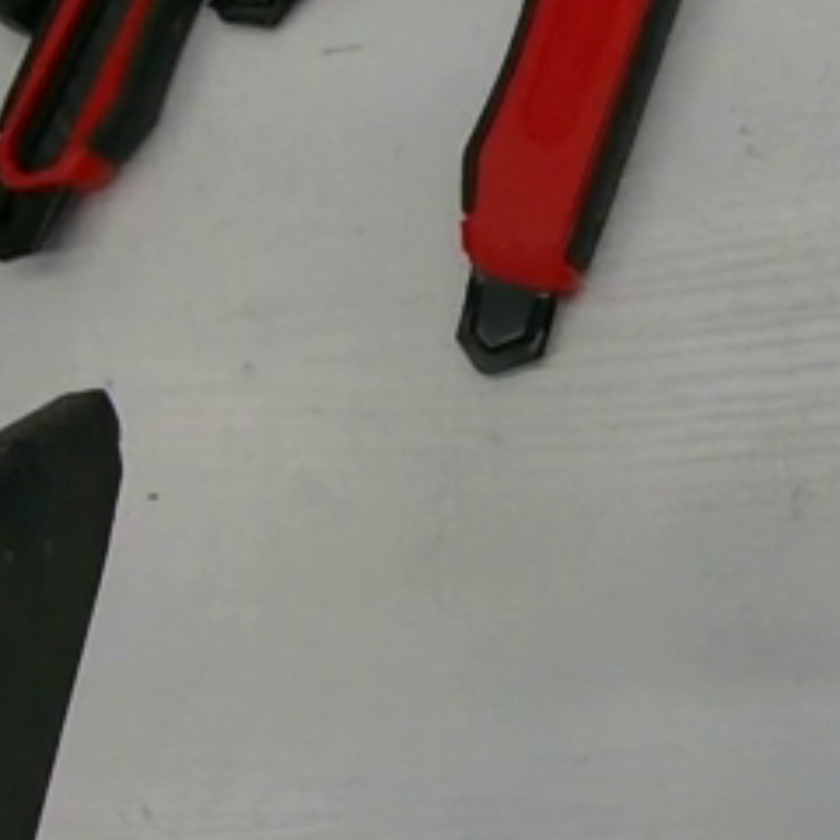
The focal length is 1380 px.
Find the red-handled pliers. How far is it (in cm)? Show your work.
Location: (610, 1)
Edge pixels: (527, 4), (666, 40)
Size in pixels = √((666 − 527)² + (40 − 4)²) = 144 px
Physical size ≈ 3.1 cm
Depth = focal length × physical size / size in pixels = 1380 × 3.1 / 144 = 29.7 cm
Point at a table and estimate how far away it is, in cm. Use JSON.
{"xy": [523, 425], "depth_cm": 29.1}
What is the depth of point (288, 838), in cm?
28.0
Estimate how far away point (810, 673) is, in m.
0.268
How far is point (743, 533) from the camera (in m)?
0.276
